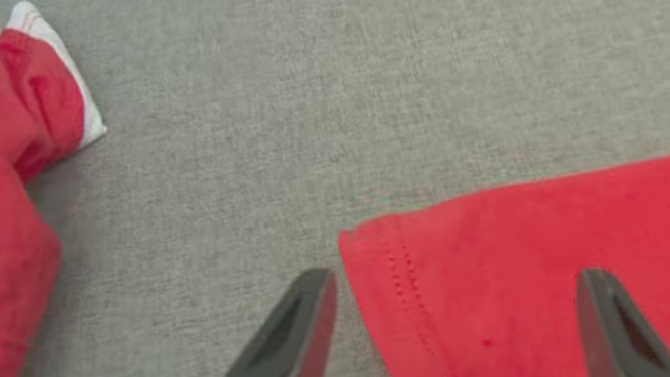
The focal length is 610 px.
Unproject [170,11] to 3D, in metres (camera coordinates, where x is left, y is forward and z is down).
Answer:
(0.064, 0.263, -0.070)

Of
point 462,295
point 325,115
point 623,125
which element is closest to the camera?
point 462,295

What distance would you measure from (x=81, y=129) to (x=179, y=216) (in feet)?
0.16

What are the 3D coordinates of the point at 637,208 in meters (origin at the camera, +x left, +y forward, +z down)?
(-0.087, 0.166, 0.005)

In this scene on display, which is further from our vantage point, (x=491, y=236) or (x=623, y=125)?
(x=623, y=125)

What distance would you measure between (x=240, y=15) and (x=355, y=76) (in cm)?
5.9

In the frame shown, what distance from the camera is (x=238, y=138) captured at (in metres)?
0.22

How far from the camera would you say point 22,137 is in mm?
197

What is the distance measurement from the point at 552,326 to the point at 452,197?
5.5 cm

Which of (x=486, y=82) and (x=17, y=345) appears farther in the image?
(x=486, y=82)

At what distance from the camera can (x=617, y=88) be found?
0.20 m

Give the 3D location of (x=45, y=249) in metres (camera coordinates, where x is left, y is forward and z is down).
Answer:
(0.082, 0.186, 0.018)

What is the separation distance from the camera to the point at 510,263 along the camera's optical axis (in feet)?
0.53

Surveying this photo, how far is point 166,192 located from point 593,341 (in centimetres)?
16.2

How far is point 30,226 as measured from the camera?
0.18m

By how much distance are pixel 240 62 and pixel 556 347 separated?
0.15m

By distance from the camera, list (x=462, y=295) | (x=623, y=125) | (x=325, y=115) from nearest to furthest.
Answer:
(x=462, y=295)
(x=623, y=125)
(x=325, y=115)

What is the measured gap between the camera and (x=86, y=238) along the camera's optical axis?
0.705 ft

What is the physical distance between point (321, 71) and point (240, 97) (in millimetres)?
31

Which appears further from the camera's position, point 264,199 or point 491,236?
point 264,199

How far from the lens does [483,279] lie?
160mm

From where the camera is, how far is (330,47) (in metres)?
0.23

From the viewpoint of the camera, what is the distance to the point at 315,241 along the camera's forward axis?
0.640 ft
